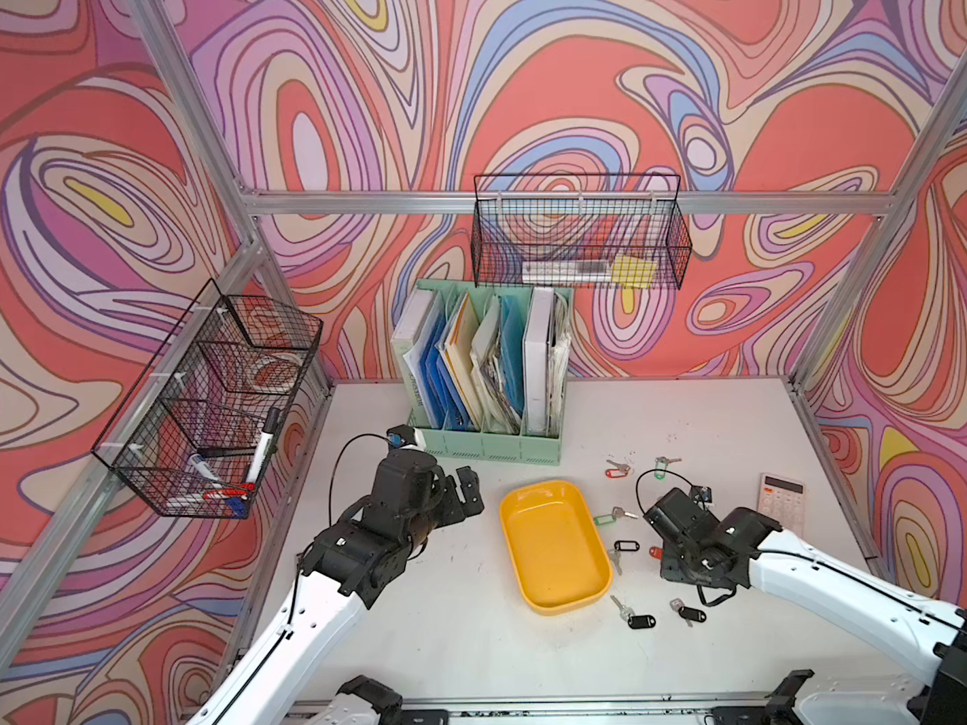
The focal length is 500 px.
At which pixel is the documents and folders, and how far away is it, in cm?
(474, 363), 94.7 cm
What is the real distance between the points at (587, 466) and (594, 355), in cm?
29.9
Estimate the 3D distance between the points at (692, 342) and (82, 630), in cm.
117.7
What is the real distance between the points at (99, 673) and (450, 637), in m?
0.465
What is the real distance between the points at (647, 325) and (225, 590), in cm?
100.6
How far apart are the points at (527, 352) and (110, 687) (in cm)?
77.3
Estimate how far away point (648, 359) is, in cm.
122.7
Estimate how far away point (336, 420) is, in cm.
118.6
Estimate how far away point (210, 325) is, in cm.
79.3
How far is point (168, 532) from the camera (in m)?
0.758
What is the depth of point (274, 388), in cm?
83.3
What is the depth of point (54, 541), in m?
0.556
